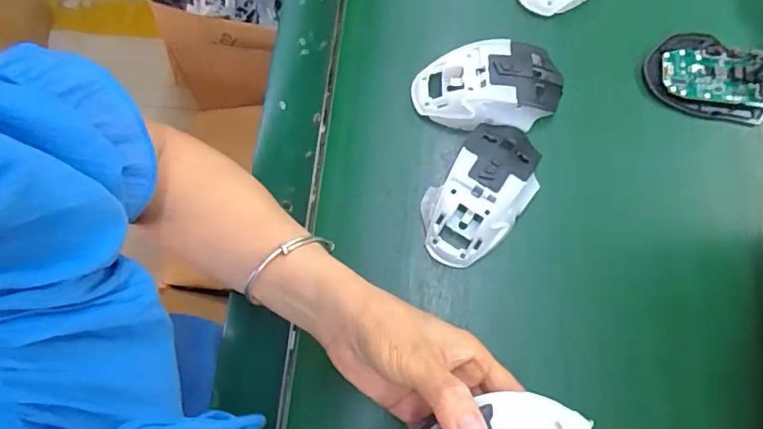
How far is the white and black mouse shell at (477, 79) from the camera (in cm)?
41.7
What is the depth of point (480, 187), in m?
0.370
